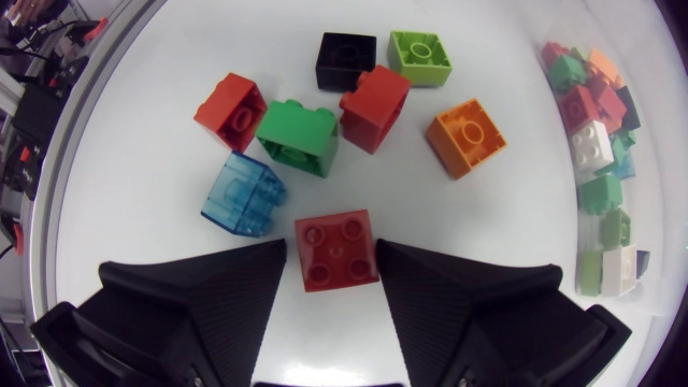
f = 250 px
The photo places the loose bricks at a depth of 9.8 cm.
Along the camera's viewing axis, the red four-stud brick is 9.9 cm out.
The red four-stud brick is roughly 3.1 cm across.
